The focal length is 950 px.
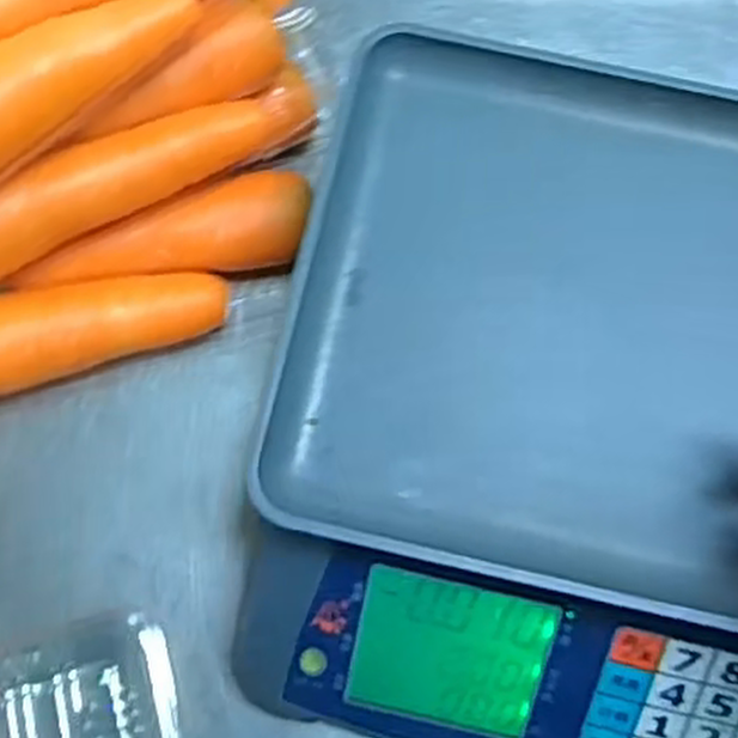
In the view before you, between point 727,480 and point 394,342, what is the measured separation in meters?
0.16

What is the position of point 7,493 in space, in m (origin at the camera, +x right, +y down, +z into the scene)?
(-0.199, 0.065, 0.546)

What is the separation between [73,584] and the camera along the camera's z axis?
0.54 m

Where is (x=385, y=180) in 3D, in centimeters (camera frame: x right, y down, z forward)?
(0.8, -9.2, 44.4)

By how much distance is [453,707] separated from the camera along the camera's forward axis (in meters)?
0.47

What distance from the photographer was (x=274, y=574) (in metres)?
0.46

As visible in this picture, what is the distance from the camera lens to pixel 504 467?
439mm

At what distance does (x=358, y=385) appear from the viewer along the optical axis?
1.405 ft

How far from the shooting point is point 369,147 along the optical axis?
44.0cm

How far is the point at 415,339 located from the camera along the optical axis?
1.463 ft

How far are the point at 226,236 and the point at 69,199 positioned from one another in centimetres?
8.4

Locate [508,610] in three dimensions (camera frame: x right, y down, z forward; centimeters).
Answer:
(6.5, 10.7, 44.6)

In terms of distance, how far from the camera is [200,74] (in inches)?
19.05

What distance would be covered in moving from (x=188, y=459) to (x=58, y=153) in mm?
182

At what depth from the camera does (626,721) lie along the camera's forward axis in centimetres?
45.8
